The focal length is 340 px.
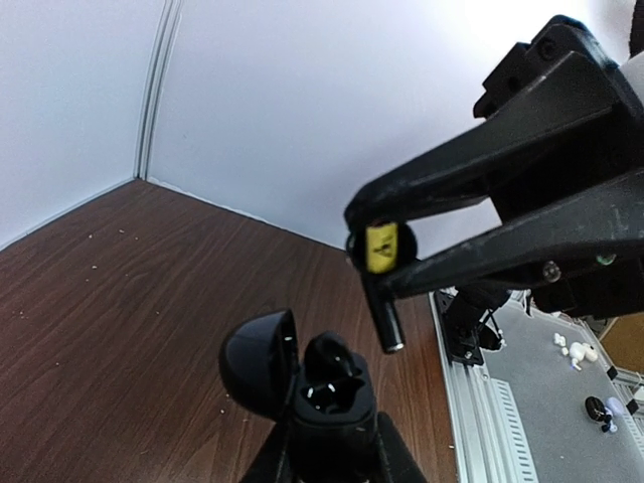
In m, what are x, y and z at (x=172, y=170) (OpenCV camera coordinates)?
(-0.383, -0.197, 0.745)

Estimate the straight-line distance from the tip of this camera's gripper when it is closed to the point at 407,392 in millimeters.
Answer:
360

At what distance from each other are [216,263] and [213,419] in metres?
0.283

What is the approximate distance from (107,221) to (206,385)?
382mm

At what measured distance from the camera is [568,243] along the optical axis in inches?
2.26

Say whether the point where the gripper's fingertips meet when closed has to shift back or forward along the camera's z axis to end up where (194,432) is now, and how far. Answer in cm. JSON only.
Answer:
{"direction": "forward", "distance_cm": 18.5}

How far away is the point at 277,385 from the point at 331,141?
659 mm

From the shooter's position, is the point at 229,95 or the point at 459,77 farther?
the point at 229,95

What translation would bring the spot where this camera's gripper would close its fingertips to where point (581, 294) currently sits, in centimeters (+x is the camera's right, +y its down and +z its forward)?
(8.9, -3.8, 0.5)

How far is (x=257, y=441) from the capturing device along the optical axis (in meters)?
0.294

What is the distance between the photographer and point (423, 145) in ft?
2.143

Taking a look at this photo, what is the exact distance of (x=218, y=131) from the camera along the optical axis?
693mm

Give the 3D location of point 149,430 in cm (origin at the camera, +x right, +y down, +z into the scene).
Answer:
(-17.2, 16.9, 26.0)

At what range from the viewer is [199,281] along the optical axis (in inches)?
18.77

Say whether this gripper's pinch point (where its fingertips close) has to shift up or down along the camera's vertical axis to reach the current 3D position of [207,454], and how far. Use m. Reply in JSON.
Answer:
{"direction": "down", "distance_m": 0.135}

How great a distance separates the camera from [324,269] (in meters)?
0.623

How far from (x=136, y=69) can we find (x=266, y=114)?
0.314m

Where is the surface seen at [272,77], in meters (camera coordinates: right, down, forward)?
(-0.121, -0.360, 0.632)

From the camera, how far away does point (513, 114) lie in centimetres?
6.4

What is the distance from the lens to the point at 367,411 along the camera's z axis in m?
0.069

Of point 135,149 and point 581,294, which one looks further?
point 135,149

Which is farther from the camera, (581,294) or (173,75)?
(173,75)

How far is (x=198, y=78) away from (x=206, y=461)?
0.716 m

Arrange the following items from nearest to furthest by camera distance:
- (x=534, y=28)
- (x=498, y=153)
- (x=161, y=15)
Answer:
(x=498, y=153) < (x=534, y=28) < (x=161, y=15)

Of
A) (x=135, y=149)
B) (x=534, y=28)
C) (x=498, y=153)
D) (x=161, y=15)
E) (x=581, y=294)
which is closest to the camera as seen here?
(x=498, y=153)

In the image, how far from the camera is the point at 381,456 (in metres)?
0.068

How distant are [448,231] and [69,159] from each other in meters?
0.806
